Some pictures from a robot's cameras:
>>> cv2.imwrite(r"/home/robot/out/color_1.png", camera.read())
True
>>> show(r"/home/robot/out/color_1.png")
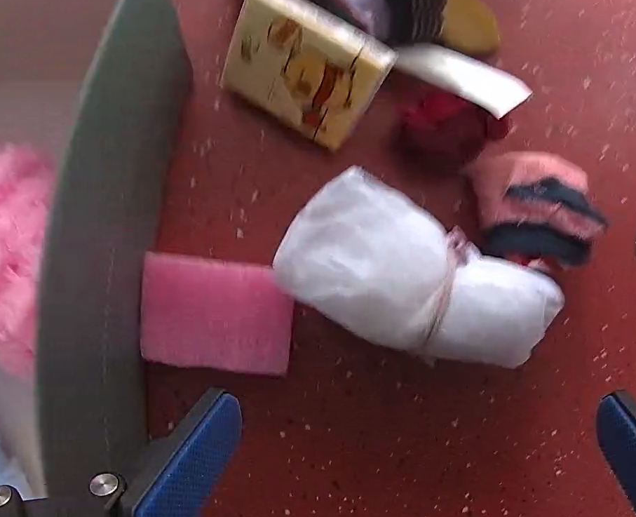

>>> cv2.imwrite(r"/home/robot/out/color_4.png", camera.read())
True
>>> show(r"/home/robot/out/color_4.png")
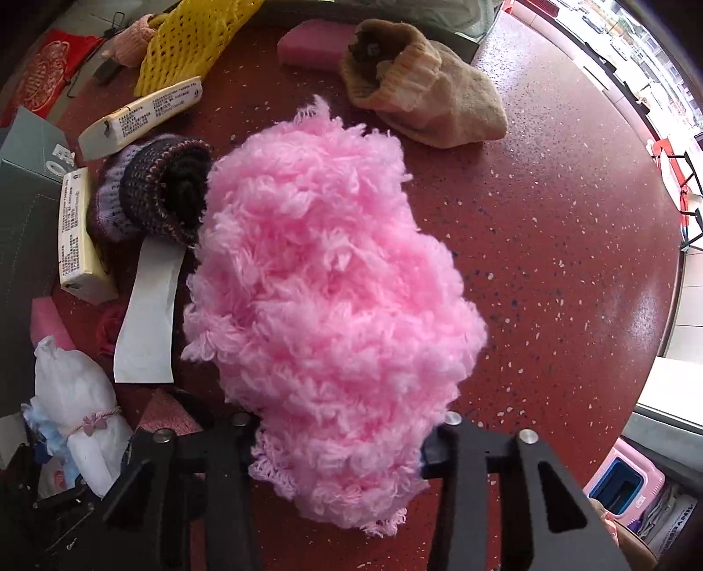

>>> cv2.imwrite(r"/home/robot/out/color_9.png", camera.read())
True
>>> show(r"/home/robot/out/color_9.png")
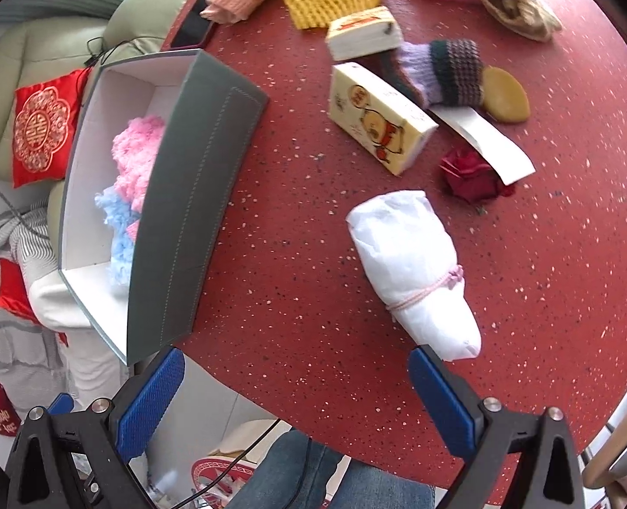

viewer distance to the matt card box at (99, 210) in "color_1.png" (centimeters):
14.0
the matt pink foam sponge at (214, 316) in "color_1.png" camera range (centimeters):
19.3
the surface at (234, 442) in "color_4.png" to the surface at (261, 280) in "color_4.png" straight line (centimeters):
4.8
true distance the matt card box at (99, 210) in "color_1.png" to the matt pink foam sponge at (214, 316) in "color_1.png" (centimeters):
7.5
